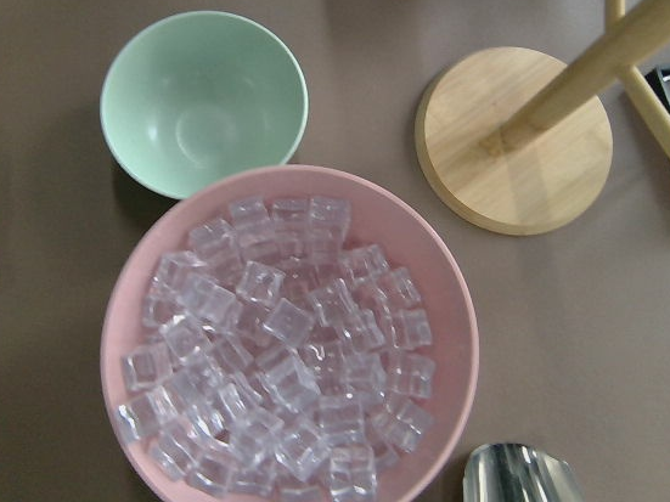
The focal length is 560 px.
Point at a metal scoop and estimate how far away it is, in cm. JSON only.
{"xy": [504, 472], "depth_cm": 37.4}
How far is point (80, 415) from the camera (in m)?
0.373
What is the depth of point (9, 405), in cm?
37.3
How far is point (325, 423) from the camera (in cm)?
33.8
